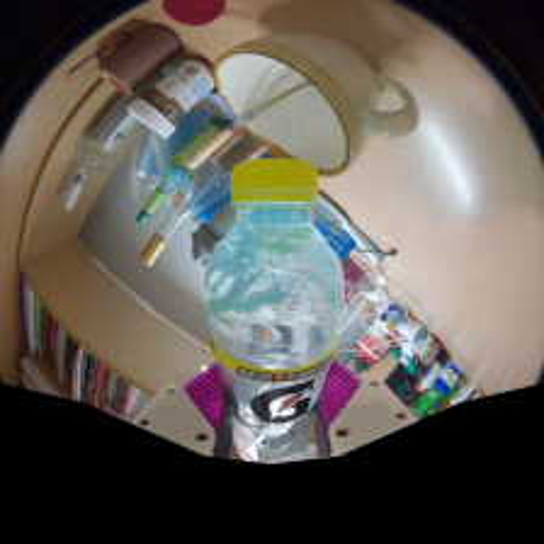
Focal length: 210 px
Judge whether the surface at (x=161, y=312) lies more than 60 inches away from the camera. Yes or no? no
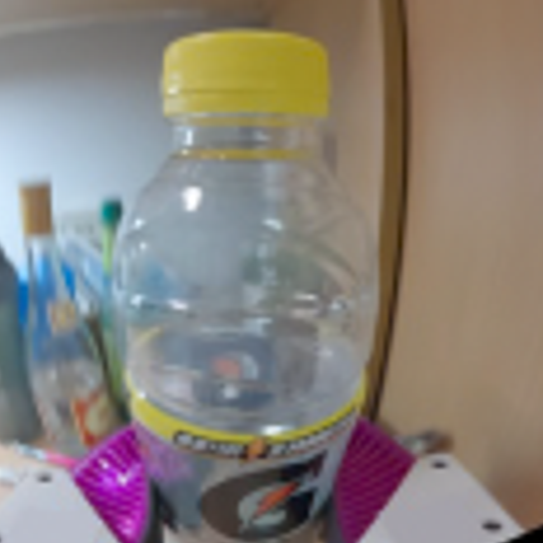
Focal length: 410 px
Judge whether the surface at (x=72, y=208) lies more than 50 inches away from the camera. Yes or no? no
